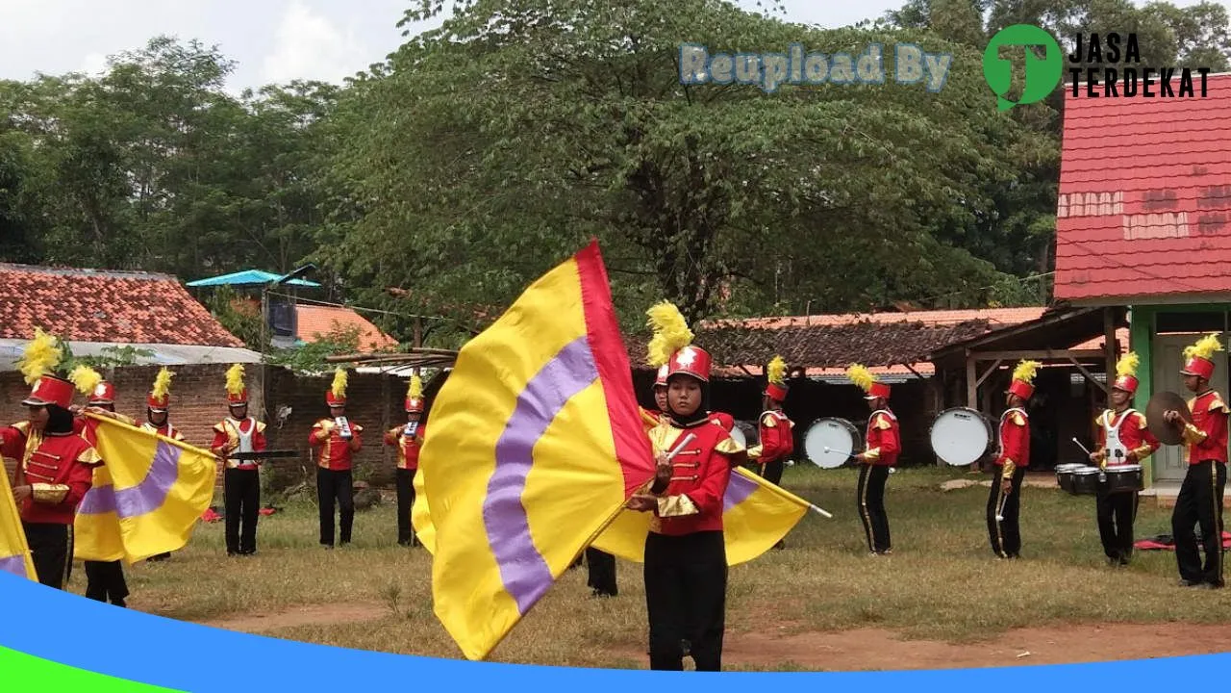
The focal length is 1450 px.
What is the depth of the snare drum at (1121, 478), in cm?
1202.3
